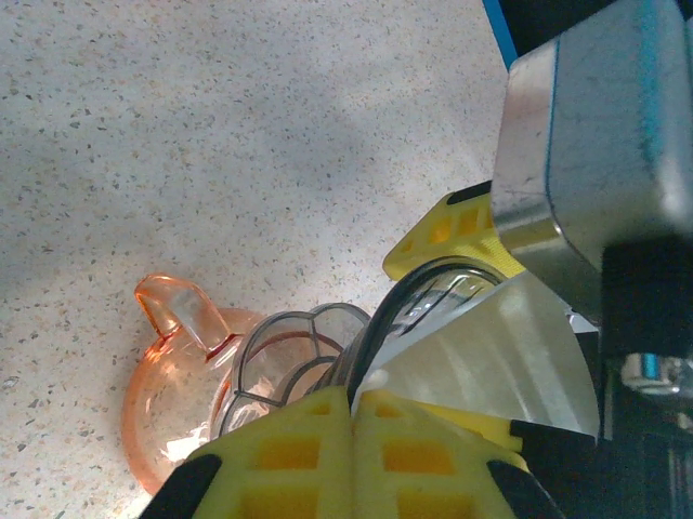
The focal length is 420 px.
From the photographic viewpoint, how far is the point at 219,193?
10.09 inches

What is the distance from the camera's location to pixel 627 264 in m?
0.05

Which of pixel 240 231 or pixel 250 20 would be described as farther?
pixel 250 20

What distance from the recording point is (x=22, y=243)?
191mm

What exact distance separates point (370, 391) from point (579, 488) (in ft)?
0.16

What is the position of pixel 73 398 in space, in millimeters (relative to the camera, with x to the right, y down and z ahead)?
(-128, 65, 195)

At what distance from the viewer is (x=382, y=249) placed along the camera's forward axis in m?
0.34

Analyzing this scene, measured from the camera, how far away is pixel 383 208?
1.131 feet

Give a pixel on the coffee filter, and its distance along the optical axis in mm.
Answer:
[487, 357], 102 mm

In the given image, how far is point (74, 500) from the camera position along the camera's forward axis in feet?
0.62

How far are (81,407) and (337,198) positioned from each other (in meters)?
0.20

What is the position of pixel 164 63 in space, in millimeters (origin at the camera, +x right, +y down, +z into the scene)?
(-107, -115, 245)

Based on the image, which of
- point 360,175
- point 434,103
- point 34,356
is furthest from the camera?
point 434,103

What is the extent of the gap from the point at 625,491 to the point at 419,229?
10.0cm

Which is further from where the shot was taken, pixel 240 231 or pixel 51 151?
pixel 240 231

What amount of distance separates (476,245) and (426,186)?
257 mm

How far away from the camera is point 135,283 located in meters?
0.22

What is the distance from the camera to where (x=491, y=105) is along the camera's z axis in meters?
0.48
